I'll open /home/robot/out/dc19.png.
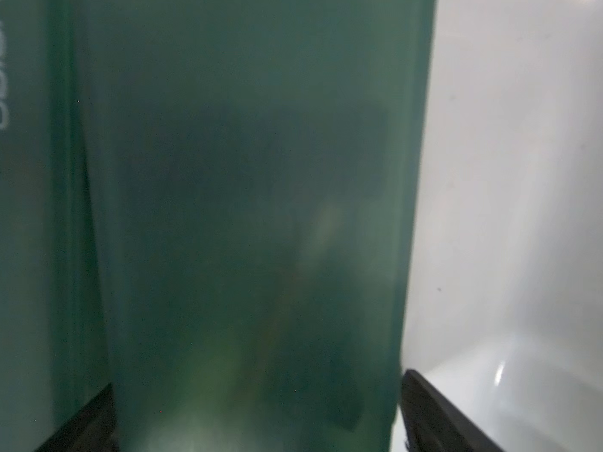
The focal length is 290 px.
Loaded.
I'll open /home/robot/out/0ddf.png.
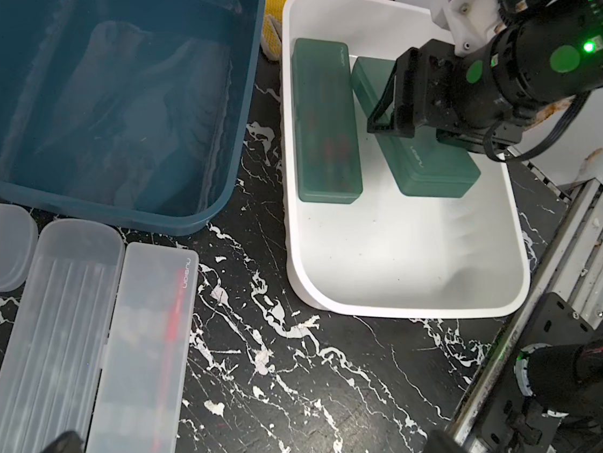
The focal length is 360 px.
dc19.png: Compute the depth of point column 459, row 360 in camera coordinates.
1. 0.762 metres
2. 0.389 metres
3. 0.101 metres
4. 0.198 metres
3
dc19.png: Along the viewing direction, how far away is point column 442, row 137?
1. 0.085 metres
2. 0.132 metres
1
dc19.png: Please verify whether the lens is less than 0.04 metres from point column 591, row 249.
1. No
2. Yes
1
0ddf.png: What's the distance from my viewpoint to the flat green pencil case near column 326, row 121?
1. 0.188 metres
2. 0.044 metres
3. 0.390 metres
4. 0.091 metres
3
